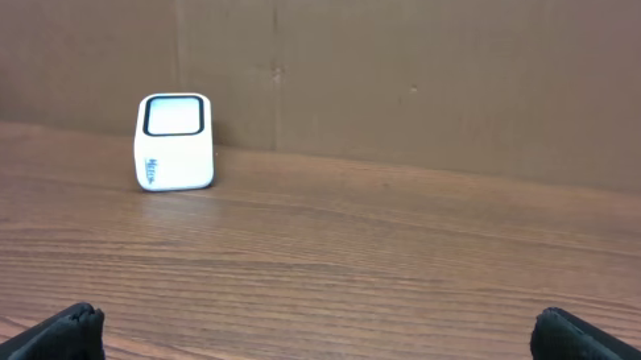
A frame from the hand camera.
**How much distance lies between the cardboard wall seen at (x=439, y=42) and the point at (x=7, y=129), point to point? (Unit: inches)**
26.6 inches

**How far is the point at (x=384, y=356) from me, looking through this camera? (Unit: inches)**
12.5 inches

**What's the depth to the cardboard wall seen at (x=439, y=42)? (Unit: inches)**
21.5 inches

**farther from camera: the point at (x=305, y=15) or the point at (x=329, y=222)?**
the point at (x=305, y=15)

